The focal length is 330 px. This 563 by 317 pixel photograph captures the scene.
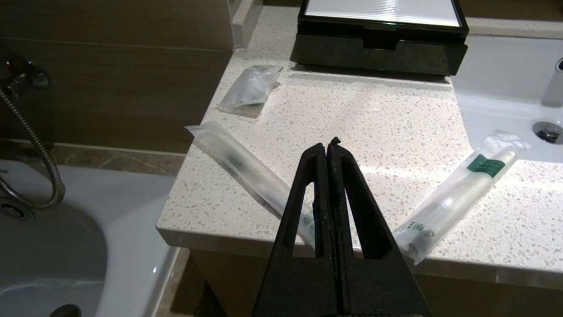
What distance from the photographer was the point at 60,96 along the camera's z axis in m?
0.640

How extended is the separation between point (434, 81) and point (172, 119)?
454mm

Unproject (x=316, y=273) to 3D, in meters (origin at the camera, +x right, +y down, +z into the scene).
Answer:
(0.008, 0.028, 0.079)

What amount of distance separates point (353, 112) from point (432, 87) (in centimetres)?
12.1

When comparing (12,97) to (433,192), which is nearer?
(433,192)

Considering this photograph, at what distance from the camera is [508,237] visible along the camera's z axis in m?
0.287

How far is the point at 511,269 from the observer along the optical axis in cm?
27.1

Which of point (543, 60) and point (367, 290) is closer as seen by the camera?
point (367, 290)

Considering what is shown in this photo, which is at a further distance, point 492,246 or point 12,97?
point 12,97

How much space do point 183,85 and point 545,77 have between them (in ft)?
2.075

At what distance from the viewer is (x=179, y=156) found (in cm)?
71.4

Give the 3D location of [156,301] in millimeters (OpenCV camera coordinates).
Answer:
(-192, 218, 507)

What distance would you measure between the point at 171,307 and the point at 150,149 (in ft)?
1.118

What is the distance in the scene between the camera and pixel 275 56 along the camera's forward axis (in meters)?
0.492

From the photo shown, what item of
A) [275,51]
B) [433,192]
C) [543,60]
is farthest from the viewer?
[543,60]

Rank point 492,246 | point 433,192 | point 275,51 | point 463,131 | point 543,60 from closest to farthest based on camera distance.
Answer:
1. point 492,246
2. point 433,192
3. point 463,131
4. point 275,51
5. point 543,60

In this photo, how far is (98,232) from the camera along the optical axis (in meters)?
0.595

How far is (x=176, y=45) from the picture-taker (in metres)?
0.515

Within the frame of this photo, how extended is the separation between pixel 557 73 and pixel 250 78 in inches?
21.33

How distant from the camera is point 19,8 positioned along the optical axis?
51.5 cm

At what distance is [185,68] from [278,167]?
28.9cm

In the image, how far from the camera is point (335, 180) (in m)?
0.106

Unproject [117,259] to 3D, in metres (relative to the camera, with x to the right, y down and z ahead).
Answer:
(-0.260, 0.161, 0.533)
